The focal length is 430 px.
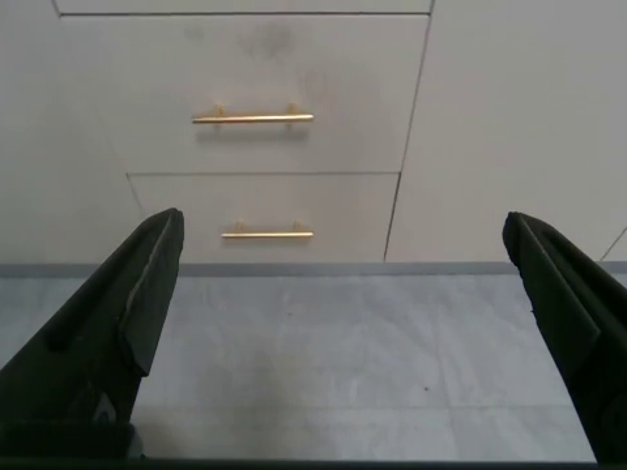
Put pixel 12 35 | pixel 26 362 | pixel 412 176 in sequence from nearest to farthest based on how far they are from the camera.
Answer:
1. pixel 26 362
2. pixel 12 35
3. pixel 412 176

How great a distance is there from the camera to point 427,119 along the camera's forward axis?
0.565 m

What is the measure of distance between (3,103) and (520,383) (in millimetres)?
858

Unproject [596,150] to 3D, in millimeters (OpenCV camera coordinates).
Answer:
(413, -123, 619)

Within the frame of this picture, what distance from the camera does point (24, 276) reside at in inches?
32.86

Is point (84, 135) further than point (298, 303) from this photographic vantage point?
No

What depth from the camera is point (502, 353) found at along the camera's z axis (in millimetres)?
738

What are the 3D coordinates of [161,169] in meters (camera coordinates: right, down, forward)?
(-0.220, -0.095, 0.620)

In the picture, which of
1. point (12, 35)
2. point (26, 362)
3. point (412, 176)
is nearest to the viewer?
point (26, 362)

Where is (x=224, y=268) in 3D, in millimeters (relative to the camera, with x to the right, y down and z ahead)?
(-170, 64, 817)

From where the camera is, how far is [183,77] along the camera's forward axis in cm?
51.0

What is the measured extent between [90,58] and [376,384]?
0.607m

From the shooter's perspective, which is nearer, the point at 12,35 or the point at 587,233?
the point at 12,35

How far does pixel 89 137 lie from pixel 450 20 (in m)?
0.477

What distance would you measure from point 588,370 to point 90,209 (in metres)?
0.730

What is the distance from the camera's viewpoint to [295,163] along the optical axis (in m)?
0.618

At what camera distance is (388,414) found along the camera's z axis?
0.662 metres

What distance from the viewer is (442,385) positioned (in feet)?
2.278

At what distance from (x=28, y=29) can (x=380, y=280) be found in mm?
650

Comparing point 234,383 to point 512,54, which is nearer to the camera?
point 512,54

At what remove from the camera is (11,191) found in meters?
0.655

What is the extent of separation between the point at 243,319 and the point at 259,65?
44.4cm

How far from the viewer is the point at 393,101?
0.541 m
